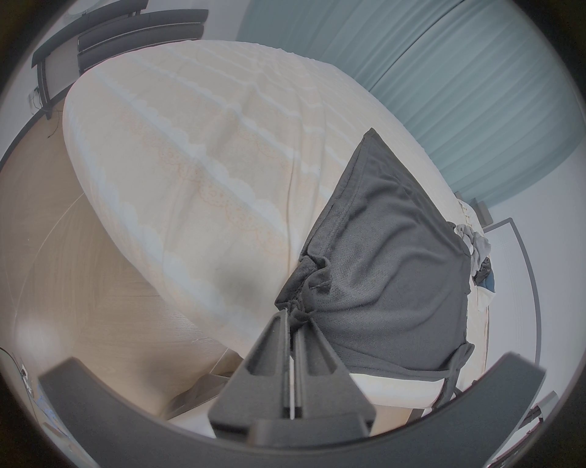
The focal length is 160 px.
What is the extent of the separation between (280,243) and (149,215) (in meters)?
0.101

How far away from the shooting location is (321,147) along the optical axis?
18.8 centimetres

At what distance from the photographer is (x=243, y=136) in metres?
0.143

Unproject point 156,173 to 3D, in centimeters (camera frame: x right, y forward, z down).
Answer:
(-10.7, 9.5, -4.8)

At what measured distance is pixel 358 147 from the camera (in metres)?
0.244

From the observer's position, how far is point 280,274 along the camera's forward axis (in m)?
0.116

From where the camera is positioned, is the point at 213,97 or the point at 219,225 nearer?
the point at 219,225

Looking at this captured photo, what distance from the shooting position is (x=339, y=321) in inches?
4.82

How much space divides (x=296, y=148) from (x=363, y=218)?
0.113 meters

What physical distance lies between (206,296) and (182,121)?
16.4cm

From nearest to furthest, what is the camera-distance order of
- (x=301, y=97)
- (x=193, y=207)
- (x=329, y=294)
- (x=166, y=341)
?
(x=193, y=207) < (x=329, y=294) < (x=301, y=97) < (x=166, y=341)

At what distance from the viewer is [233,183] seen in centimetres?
12.2

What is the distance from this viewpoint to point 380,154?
0.896ft

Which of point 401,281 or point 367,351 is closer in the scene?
point 367,351

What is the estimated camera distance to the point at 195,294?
9.2cm

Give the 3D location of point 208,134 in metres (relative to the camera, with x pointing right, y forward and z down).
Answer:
(-0.080, 0.125, -0.096)

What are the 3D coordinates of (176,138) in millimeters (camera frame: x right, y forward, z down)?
(-105, 109, -87)

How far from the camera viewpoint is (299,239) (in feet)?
0.427

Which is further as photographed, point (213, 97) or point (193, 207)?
point (213, 97)

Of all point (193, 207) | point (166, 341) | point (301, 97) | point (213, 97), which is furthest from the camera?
point (166, 341)

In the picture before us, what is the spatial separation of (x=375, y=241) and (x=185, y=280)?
0.186 m

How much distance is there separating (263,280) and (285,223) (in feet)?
0.162

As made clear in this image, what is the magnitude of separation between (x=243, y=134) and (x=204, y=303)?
159 mm
